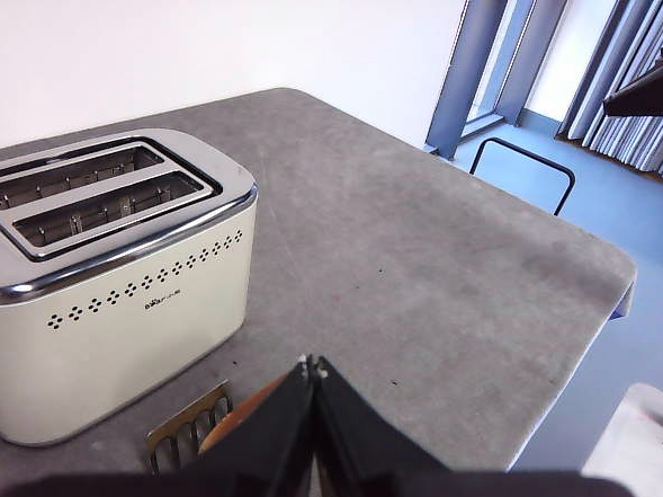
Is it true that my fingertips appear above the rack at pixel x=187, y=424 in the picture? Yes.
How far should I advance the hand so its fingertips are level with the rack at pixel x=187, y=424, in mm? 235 millimetres.
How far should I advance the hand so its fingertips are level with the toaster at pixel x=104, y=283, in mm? 203 millimetres.
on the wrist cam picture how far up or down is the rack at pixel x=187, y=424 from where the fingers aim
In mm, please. Down by 194 millimetres.
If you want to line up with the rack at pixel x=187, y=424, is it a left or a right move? Left.
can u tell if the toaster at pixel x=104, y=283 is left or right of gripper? Left.
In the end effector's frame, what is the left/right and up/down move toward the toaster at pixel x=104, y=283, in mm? Left by 140 millimetres / down by 56 millimetres.
